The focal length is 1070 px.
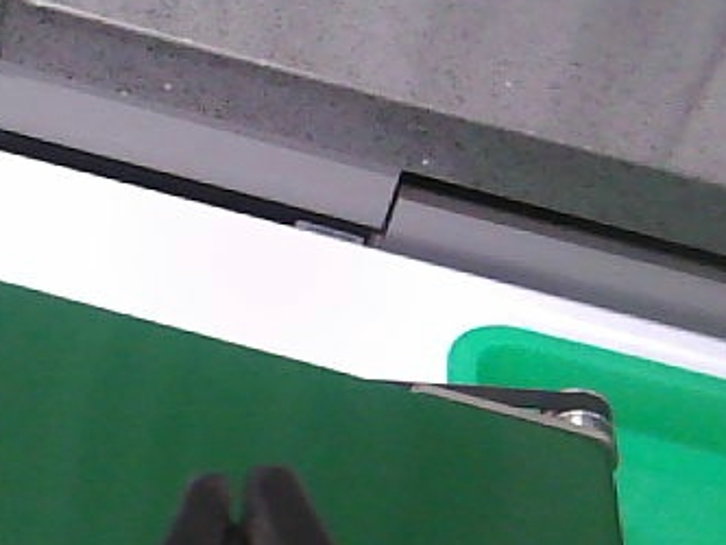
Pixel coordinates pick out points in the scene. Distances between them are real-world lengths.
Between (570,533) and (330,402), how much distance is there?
9.2 cm

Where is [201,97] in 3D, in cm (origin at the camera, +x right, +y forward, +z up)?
(-8.3, 54.6, 9.0)

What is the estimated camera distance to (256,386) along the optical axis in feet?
1.27

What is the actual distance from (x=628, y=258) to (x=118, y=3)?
0.996 ft

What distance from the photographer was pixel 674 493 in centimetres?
50.6

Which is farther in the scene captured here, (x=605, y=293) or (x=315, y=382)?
(x=605, y=293)

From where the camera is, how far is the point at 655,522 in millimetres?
489

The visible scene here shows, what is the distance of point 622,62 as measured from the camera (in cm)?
64.8

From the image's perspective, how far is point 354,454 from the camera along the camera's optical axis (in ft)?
1.23

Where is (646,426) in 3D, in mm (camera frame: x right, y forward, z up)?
(132, 529, -72)

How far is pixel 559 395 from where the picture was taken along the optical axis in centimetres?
43.1

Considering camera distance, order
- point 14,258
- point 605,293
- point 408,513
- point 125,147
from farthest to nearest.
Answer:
point 605,293 → point 125,147 → point 14,258 → point 408,513

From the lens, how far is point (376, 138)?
0.55 metres

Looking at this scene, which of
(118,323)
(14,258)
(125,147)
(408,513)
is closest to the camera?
(408,513)

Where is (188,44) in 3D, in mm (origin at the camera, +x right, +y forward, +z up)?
(-87, 531, 114)

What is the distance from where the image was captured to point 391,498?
364 mm

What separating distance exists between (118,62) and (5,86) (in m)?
0.07

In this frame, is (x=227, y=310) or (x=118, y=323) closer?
(x=118, y=323)

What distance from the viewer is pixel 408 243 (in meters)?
0.61

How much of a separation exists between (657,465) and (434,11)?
285 mm

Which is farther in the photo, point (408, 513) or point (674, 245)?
point (674, 245)

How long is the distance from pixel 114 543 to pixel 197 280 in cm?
23.1
